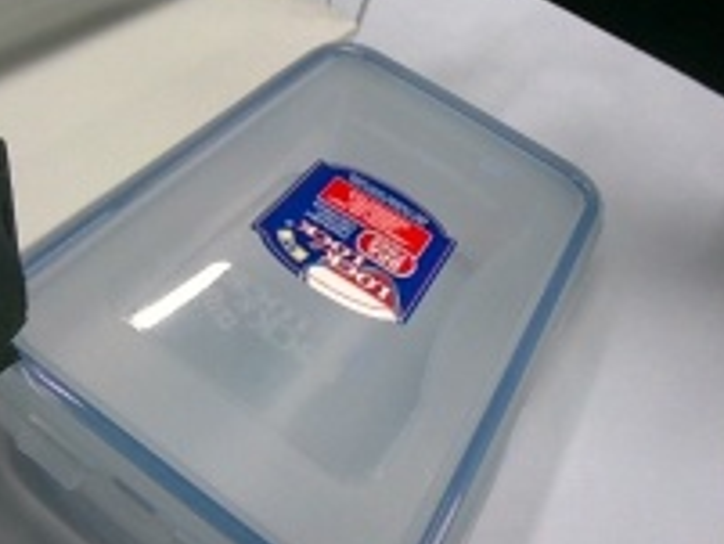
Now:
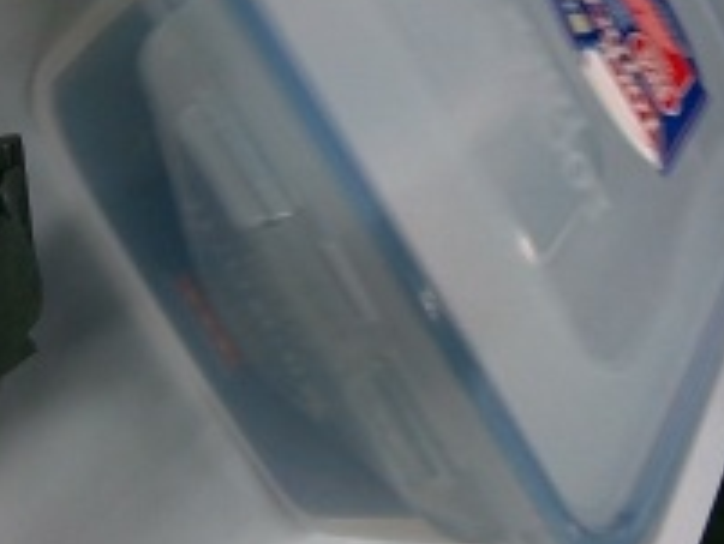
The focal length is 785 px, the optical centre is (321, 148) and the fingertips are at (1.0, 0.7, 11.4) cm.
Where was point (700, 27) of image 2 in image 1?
[442, 189]
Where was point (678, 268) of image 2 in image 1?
[432, 384]
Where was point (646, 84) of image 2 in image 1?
[376, 265]
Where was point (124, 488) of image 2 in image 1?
out of view
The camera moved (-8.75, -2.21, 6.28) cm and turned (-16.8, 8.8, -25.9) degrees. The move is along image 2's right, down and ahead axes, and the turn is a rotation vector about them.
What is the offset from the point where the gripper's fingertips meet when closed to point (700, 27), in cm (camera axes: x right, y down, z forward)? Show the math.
In image 1: (442, 189)
Lens distortion: small
Corrected for the turn = (442, 189) rotated by (16.8, -8.8, 25.9) degrees = (347, -14)
Disparity in x = 347 - 700 = -353 px
Pixels from centre = 347 - 321 = 26 px
Depth = (focal length * move right - pixels from centre * move ahead) / disparity = (785 * (-8.75) - 26 * 6.28) / (-353) = (-6868.75 - 163.28) / (-353) = -7032.03 / (-353) = 19.9 cm
Right of the camera = (x - centre x) * depth / focal length = (700 - 321) * 19.9 / 785 = 9.6 cm
Down from the camera = (y - centre y) * depth / focal length = (27 - 148) * 19.9 / 785 = -3.1 cm
From the fingertips = (right, down, depth) - fingertips = (9.6, -3.1, 19.9) - (1.0, 0.7, 11.4) = (8.6, -3.8, 8.5) cm
Between the fingers? no
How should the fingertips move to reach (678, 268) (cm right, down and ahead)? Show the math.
In image 1: (432, 384)
Lens distortion: small
Corrected for the turn = (432, 384) rotated by (16.8, -8.8, 25.9) degrees = (253, 151)
Disparity in x = 253 - 678 = -425 px
Pixels from centre = 253 - 321 = -68 px
Depth = (focal length * move right - pixels from centre * move ahead) / disparity = (785 * (-8.75) - (-68) * 6.28) / (-425) = (-6868.75 - (-427.04)) / (-425) = -6441.71 / (-425) = 15.2 cm
Right of the camera = (x - centre x) * depth / focal length = (678 - 321) * 15.2 / 785 = 6.9 cm
Down from the camera = (y - centre y) * depth / focal length = (268 - 148) * 15.2 / 785 = 2.3 cm
From the fingertips = (right, down, depth) - fingertips = (6.9, 2.3, 15.2) - (1.0, 0.7, 11.4) = (5.9, 1.6, 3.8) cm
Between the fingers? no
